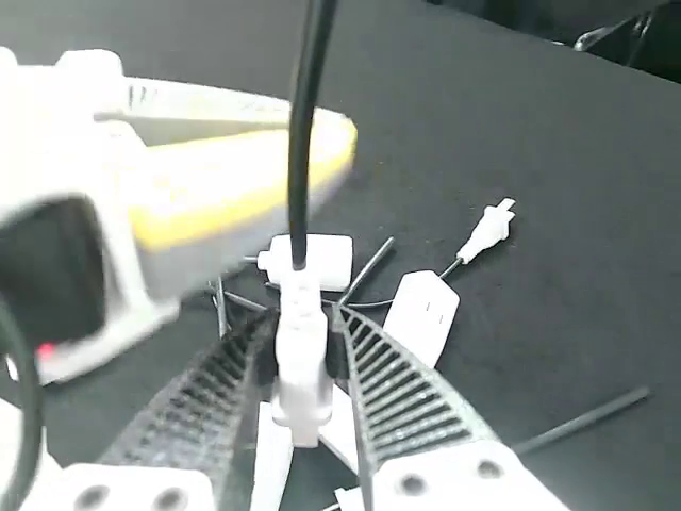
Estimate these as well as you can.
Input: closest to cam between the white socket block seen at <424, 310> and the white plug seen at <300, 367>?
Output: white plug
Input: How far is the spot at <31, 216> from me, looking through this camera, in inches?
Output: 2.9
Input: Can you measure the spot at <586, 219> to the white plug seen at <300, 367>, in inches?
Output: 10.6
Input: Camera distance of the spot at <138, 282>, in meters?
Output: 0.085
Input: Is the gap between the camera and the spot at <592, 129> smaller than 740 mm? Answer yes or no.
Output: Yes.
